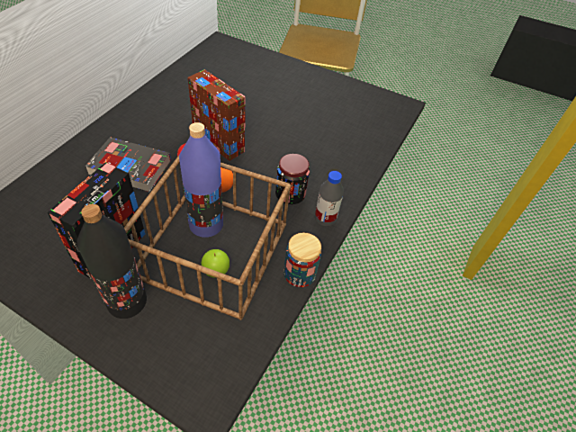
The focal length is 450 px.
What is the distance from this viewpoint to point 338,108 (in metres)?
1.48

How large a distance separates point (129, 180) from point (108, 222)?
0.646 feet

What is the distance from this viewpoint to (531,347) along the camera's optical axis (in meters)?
2.03

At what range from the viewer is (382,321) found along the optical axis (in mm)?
2048

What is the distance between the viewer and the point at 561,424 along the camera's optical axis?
183.5cm

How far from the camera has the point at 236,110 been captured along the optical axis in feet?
3.83

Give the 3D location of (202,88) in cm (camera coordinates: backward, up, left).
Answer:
(-117.6, 34.0, 23.0)

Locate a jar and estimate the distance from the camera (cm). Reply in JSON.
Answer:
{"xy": [301, 259], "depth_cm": 94.8}

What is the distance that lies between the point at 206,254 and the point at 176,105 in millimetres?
639

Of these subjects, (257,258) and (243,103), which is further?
(243,103)

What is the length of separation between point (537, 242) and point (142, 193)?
2103 millimetres

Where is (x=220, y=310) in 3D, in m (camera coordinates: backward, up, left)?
(-0.965, -0.205, 0.147)

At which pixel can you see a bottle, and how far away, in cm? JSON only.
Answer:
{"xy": [202, 183], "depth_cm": 95.2}

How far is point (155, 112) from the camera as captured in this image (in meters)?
1.40

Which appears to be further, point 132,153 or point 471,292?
point 471,292

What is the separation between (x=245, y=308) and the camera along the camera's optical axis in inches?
38.26

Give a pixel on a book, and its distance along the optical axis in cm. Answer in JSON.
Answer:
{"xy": [132, 161], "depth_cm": 120.5}

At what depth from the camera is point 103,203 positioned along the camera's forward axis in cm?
89.0

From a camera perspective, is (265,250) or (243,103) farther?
(243,103)

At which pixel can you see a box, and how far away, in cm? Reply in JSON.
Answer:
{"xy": [219, 112], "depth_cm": 118.0}

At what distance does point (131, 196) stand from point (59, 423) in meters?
1.20
